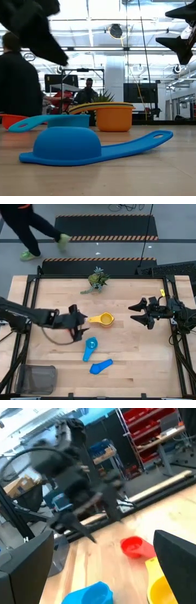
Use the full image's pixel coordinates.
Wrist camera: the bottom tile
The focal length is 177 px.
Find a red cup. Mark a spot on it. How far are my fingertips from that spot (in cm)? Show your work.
Where the fingertips would meet: at (103, 536), depth ≈ 10.9 cm
Red cup: at (133, 546), depth ≈ 45.8 cm
Forward = object depth - fingertip depth = 45.8 - 10.9 = 34.9 cm
Right of the fingertips ≈ 11.1 cm
Down from the fingertips ≈ 8.5 cm
Total distance = √(forward² + right² + down²) = √(34.9² + 11.1² + 8.5²) = 37.6 cm
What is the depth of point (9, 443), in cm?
479.5
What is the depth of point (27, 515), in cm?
69.6
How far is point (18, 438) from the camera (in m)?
4.786
